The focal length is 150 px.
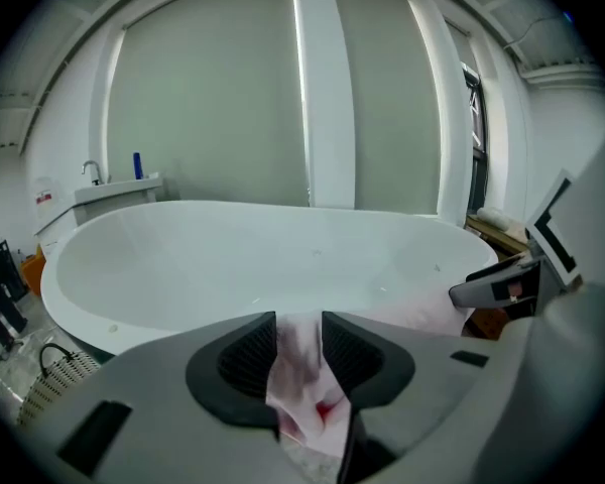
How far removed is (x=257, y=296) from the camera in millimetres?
664

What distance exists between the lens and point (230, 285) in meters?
0.613

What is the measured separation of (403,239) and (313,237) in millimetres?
527

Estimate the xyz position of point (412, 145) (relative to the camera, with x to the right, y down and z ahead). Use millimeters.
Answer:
(730, -630, 774)

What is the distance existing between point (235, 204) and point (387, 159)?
919 millimetres

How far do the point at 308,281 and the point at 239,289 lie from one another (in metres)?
0.325

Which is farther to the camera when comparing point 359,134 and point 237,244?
point 359,134

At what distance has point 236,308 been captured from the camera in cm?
59.7

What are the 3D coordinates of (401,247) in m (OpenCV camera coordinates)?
(0.554, 0.033, 0.767)

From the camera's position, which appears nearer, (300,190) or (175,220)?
(175,220)

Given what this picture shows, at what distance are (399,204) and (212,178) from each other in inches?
47.49

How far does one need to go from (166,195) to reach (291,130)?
87.4 centimetres

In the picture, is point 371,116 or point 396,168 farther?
point 396,168

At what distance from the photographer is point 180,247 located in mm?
517

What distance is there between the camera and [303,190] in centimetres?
84.6

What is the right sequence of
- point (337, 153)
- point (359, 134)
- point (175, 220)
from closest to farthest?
point (175, 220), point (337, 153), point (359, 134)

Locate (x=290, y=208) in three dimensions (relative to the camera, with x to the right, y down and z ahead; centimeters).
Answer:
(-5.4, -15.8, 69.9)

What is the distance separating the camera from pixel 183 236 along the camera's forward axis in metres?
0.529

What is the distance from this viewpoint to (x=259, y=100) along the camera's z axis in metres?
0.628

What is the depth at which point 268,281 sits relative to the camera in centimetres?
68.8

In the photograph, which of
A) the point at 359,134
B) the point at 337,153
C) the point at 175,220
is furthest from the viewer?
the point at 359,134

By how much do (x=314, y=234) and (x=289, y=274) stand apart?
0.226m

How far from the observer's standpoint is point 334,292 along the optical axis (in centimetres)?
74.2
